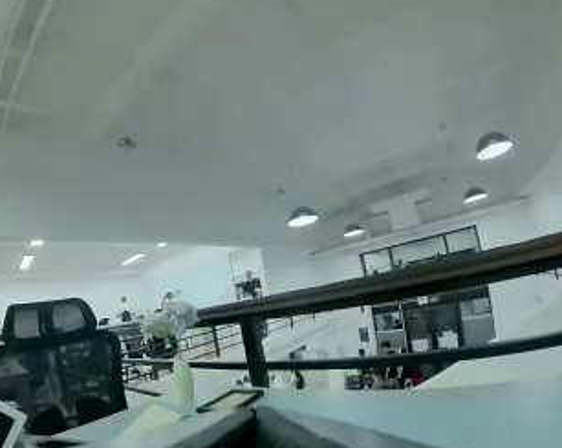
The spot at (x=207, y=346) — depth? Measure in centimeters.
404 centimeters.

which is deeper the spot at (x=11, y=207) or the spot at (x=172, y=198)
The spot at (x=172, y=198).

Guess how far the spot at (x=359, y=196) is from the lens. Measure in centimeters.
565 centimeters.

Does the spot at (x=187, y=271) lie farther from the camera than the spot at (x=372, y=147)?
Yes.

The spot at (x=317, y=37) — depth? Measure in centimeters.
262 centimeters.

Not the pixel distance, the real one: how far is the spot at (x=172, y=198) from the spot at (x=207, y=346)? Measure in centimeters.
239 centimeters.

